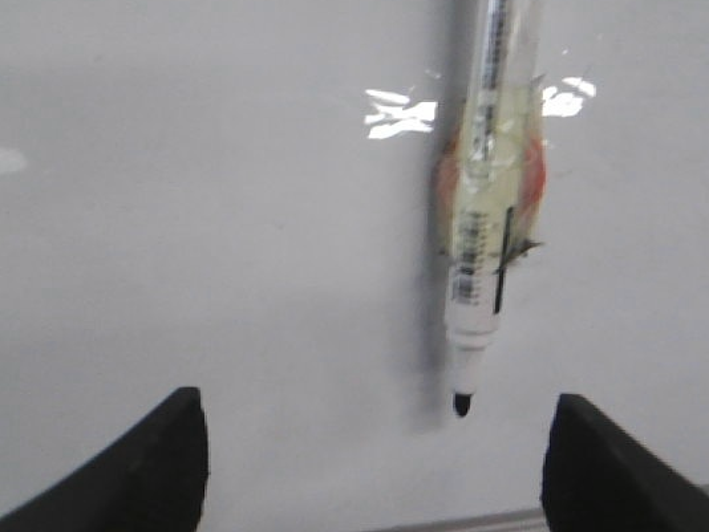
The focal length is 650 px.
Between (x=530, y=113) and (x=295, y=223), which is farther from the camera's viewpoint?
(x=295, y=223)

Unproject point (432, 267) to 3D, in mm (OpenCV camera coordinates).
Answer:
(23, 0, 191)

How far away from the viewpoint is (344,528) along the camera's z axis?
20.9 cm

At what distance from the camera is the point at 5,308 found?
0.183m

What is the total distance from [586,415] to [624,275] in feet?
0.352

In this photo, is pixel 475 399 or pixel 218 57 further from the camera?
pixel 475 399

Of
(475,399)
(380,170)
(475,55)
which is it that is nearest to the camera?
(475,55)

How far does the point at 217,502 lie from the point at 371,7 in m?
0.150

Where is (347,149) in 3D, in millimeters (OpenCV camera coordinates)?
(-2, -32, 181)

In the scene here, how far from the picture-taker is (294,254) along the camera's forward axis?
0.186 metres

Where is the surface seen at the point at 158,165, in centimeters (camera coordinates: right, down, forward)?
(-5.2, -2.7, 17.8)

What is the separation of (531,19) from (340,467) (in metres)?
0.139

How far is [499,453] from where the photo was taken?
0.208 metres

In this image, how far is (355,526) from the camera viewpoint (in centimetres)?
20.9

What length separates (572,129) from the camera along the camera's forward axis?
0.185 metres

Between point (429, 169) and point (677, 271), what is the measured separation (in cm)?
8.4

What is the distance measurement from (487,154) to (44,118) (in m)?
0.114

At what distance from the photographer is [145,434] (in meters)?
0.095

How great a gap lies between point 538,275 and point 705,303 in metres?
0.055

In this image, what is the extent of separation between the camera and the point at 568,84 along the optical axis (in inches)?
7.16

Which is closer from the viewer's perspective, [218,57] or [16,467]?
[218,57]

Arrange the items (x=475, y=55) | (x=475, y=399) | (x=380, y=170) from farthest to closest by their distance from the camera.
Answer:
(x=475, y=399) → (x=380, y=170) → (x=475, y=55)

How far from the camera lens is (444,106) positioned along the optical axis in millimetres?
180
